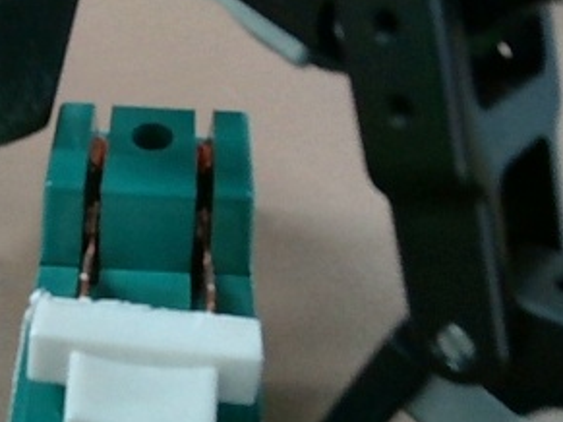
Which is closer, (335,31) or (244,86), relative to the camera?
(335,31)

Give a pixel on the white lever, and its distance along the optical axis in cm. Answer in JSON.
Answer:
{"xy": [146, 376], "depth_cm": 11.4}

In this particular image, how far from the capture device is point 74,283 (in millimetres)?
139

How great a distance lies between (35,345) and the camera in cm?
11.4

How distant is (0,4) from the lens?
12.8 centimetres

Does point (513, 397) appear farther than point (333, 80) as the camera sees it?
No

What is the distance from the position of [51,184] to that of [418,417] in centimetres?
7.5

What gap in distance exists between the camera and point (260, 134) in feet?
0.763

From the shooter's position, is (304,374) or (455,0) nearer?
(455,0)

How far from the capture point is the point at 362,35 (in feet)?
0.282

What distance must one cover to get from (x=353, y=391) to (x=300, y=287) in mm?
75

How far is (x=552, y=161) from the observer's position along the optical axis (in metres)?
0.116

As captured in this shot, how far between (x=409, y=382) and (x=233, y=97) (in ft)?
0.496

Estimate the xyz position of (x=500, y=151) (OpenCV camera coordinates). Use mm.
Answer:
(26, -7, 96)

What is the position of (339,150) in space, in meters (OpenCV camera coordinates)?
(0.017, -0.019, 0.234)

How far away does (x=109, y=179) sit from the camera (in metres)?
0.141

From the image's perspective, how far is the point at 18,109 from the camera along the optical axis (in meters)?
0.149
